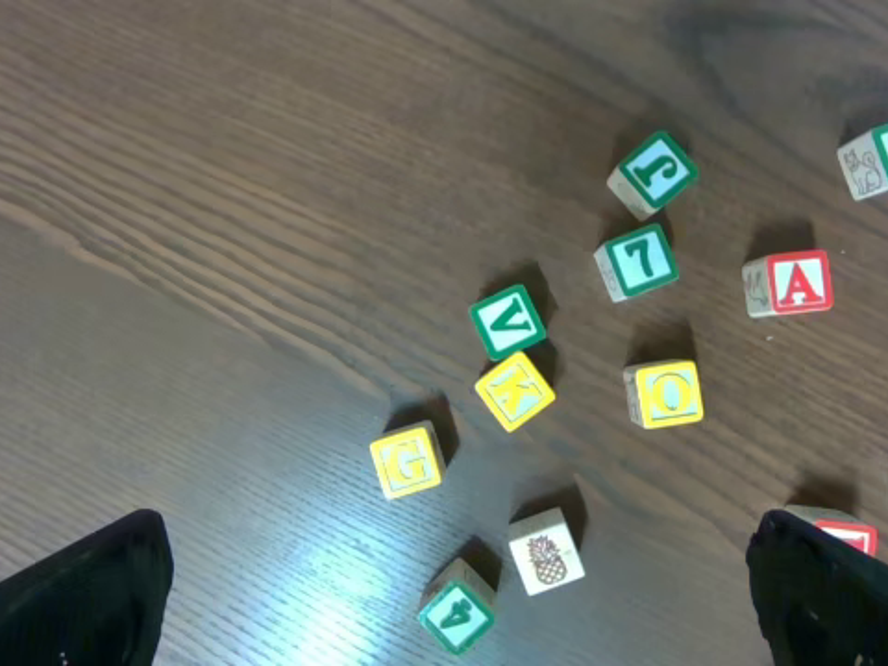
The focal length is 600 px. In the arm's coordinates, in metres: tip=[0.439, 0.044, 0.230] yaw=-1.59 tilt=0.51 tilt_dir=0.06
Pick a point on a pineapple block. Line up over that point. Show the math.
Pineapple block: at (546, 554)
Where the gripper would land: (469, 416)
Offset right in the image ≈ 0.039 m
Offset up in the image ≈ -0.064 m
Image right, in the arm's axes = (cos(yaw), sin(yaw)) = (cos(-1.59), sin(-1.59)) = (-0.019, -1.000)
Image up, in the arm's axes = (-sin(yaw), cos(yaw)) = (1.000, -0.019)
Move = offset right × image right + offset up × image up = 0.039 × (-0.019, -1.000) + (-0.064) × (1.000, -0.019) = (-0.065, -0.038) m
New position = tip + move = (0.439, 0.044) + (-0.065, -0.038) = (0.374, 0.006) m
Length of the move = √((-0.065)² + (-0.038)²) = 0.075 m
Lined up before the move (within 0.02 m)? 0.075 ≥ 0.02, so no
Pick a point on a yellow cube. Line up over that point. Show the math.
Yellow cube: at (513, 389)
Where the gripper would land: (469, 416)
Offset right in the image ≈ 0.022 m
Offset up in the image ≈ 0.017 m
Image right, in the arm's axes = (cos(yaw), sin(yaw)) = (cos(-1.59), sin(-1.59)) = (-0.019, -1.000)
Image up, in the arm's axes = (-sin(yaw), cos(yaw)) = (1.000, -0.019)
Move = offset right × image right + offset up × image up = 0.022 × (-0.019, -1.000) + 0.017 × (1.000, -0.019) = (0.017, -0.022) m
New position = tip + move = (0.439, 0.044) + (0.017, -0.022) = (0.456, 0.022) m
Length of the move = √(0.017² + (-0.022)²) = 0.028 m
Lined up before the move (within 0.02 m)? 0.028 ≥ 0.02, so no
